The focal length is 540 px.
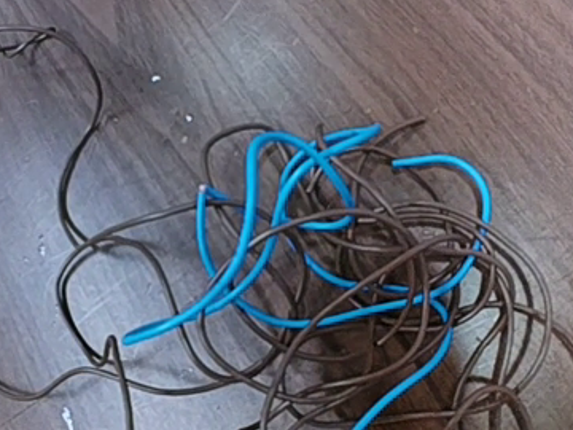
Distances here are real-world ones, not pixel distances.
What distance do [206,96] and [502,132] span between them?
97 millimetres

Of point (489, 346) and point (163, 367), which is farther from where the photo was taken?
point (163, 367)

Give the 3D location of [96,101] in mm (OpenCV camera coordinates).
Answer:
(-70, -42, 189)

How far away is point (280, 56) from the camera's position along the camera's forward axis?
174 mm

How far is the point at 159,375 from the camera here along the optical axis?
0.533 ft

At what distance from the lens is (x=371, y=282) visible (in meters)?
0.148

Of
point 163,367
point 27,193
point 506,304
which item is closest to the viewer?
point 506,304

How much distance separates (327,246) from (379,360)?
3.6 cm

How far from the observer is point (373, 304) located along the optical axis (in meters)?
0.150

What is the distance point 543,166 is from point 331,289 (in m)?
0.072

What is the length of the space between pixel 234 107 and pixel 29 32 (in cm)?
10.9

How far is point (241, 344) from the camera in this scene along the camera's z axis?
0.519 feet

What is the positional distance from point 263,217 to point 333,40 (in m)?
0.062

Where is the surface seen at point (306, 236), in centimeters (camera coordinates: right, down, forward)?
(0.6, 0.6, 15.9)

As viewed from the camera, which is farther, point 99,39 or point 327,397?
point 99,39

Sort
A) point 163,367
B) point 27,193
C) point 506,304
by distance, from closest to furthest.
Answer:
1. point 506,304
2. point 163,367
3. point 27,193

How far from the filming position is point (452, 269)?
14.6 centimetres

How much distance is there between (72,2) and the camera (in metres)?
0.204

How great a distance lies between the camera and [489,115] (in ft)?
0.503

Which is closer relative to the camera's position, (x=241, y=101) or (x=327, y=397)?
(x=327, y=397)

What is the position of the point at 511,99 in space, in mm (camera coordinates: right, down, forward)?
(69, -34, 152)

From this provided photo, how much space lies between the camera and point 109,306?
17.2 cm
